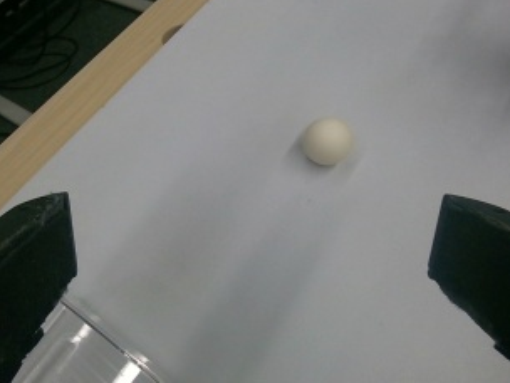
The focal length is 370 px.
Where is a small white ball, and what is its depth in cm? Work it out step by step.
Pixel: (324, 140)
Endpoints: (304, 153), (351, 130)
Size in the image = sqrt((351 - 304)^2 + (153 - 130)^2) = 52 px
Real size ≈ 4.2 cm
Depth = focal length * real size / size in the image = 370 * 4.2 / 52 = 29.9 cm
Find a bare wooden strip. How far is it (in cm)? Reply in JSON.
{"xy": [34, 140], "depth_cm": 42.6}
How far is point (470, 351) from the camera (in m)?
0.24
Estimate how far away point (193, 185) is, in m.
0.34
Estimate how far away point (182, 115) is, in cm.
38.1
